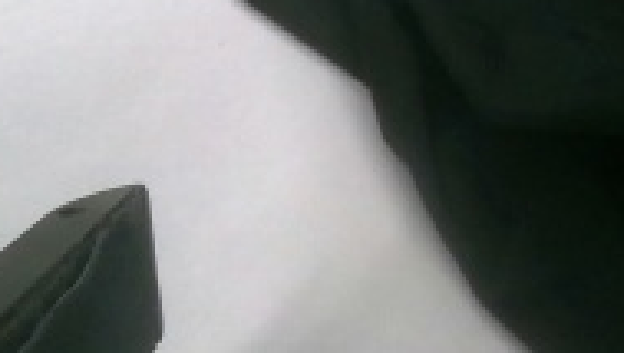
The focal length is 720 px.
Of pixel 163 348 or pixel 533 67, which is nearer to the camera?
pixel 163 348

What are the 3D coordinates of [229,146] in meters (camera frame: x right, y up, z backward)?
(-0.019, 0.007, -0.170)

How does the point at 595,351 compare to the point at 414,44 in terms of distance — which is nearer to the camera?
the point at 595,351

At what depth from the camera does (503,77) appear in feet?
0.570

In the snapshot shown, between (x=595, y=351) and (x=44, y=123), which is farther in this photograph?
(x=44, y=123)

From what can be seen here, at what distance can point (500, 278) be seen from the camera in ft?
0.479

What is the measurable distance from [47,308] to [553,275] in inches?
4.26

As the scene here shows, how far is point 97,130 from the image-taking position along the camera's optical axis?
168 mm

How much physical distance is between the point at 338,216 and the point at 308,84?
4.0cm

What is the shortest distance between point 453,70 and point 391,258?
0.170ft

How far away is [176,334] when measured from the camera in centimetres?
14.3

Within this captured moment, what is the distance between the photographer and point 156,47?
185mm

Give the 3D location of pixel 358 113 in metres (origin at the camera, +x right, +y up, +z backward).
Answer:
(0.012, 0.016, -0.179)

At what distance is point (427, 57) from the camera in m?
0.183

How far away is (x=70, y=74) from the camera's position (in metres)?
0.177

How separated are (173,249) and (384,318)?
0.046m

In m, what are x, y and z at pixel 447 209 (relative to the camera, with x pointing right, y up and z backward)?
(0.030, -0.007, -0.158)

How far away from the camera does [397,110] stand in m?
0.173

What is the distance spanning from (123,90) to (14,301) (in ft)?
0.366

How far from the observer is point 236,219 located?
159 millimetres
